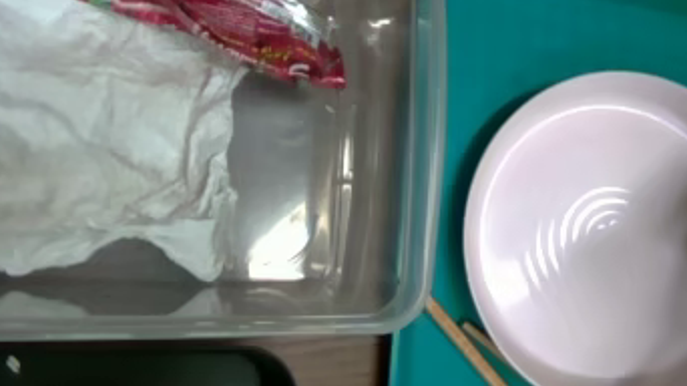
sensor-to-point <135, 107> distance: 28.4 cm
sensor-to-point <503, 109> distance: 37.1 cm
sensor-to-point <240, 272> distance: 32.5 cm
sensor-to-point <432, 55> distance: 24.8 cm
sensor-to-point <254, 352> distance: 32.2 cm
sensor-to-point <454, 200> distance: 35.8 cm
estimated depth of point <266, 230>: 33.1 cm
